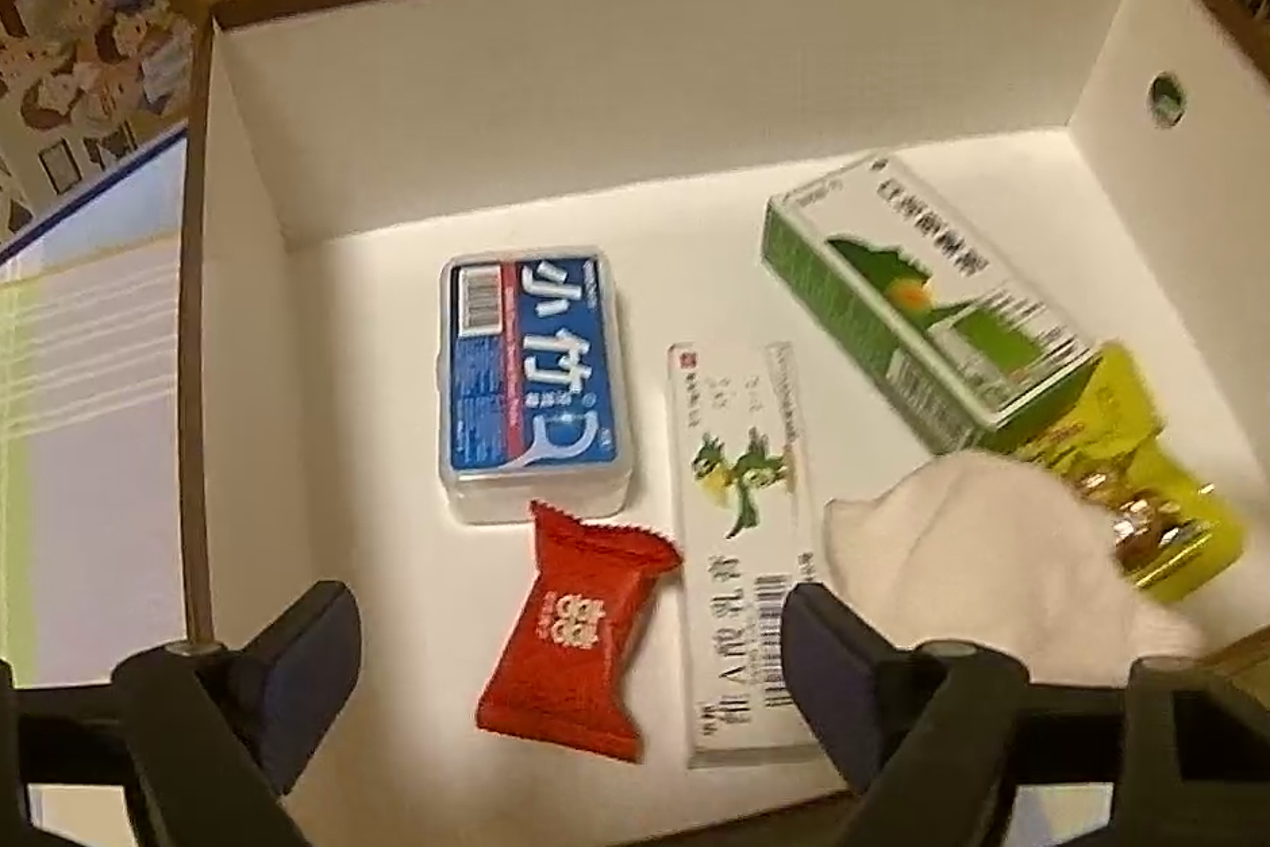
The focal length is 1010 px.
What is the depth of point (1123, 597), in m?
0.234
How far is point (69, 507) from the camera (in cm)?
31.2
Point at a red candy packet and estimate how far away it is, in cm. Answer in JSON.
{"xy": [555, 685], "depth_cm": 26.3}
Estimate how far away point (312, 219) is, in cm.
36.1
